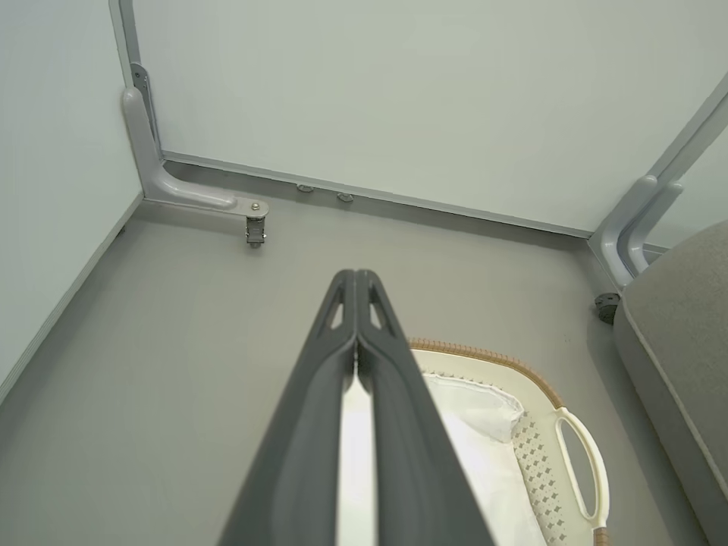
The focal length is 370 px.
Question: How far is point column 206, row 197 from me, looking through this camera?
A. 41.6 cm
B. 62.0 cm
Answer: B

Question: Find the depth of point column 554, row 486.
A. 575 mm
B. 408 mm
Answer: B

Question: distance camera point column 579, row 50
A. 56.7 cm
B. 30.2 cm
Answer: A

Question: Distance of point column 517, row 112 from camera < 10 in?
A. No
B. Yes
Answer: A

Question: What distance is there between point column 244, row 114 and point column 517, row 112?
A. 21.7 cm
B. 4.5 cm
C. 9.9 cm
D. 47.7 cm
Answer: D

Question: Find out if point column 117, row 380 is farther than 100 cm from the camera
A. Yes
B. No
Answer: B

